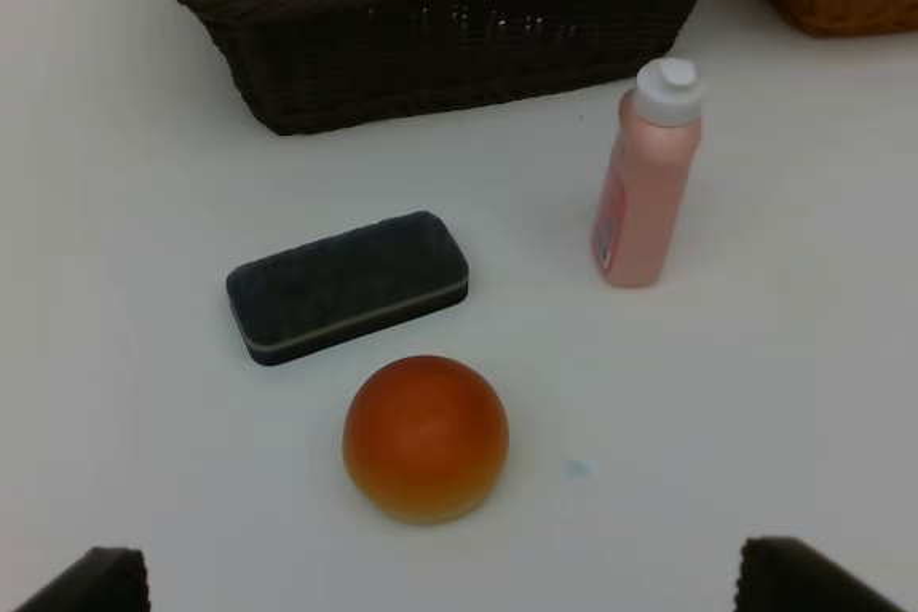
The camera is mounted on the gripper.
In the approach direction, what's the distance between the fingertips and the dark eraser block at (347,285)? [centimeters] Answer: 32.9
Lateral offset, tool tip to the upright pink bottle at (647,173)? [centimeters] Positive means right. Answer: 9.8
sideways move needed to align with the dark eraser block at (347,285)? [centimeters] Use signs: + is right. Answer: -3.4
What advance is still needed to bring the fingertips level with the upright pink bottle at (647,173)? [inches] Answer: 12.2
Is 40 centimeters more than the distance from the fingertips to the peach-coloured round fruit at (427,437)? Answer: Yes.
